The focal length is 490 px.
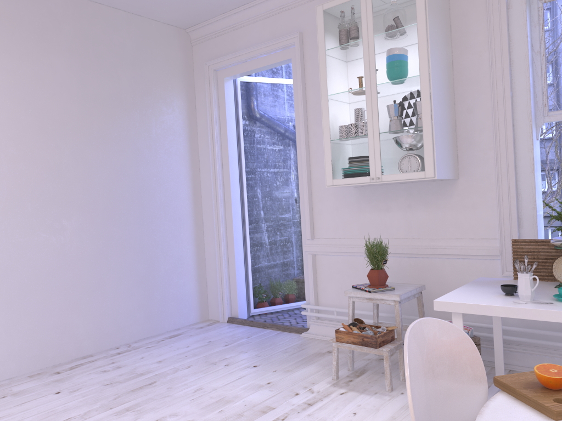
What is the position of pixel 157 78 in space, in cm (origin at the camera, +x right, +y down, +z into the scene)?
(-116, -124, 457)

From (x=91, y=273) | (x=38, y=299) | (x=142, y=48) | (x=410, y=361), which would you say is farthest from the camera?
(x=142, y=48)

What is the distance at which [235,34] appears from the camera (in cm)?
453

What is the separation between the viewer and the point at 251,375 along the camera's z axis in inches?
128

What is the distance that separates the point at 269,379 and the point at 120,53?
9.94 ft

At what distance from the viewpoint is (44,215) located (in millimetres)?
3718

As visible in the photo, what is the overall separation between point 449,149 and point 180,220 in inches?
104

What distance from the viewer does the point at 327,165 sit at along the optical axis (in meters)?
3.49

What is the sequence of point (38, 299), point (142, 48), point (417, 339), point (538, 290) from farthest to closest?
point (142, 48) → point (38, 299) → point (538, 290) → point (417, 339)

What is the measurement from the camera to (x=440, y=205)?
339cm

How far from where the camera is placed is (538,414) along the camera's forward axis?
1111 mm

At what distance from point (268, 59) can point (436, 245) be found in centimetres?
222

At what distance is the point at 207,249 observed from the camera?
4932mm

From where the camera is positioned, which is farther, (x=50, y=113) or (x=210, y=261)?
(x=210, y=261)

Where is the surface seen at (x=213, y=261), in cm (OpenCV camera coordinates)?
(-67, 51, 488)

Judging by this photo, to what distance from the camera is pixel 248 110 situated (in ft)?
16.2

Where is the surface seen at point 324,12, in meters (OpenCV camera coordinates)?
(0.31, -1.40, 3.45)

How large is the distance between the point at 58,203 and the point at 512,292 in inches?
127

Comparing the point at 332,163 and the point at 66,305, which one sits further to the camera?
the point at 66,305

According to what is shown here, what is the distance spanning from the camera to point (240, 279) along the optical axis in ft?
15.7

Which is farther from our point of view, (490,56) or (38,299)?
(38,299)

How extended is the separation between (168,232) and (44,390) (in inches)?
69.8

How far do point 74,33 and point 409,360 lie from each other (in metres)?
3.92
